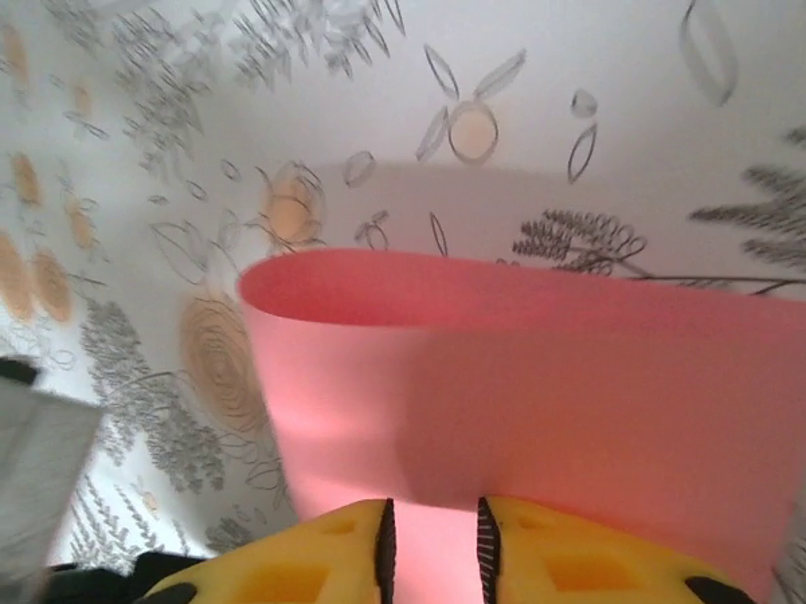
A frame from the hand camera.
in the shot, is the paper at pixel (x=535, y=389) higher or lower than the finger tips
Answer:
Higher
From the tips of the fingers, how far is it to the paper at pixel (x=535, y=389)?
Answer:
Around 30 millimeters
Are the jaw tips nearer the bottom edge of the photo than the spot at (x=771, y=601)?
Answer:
No
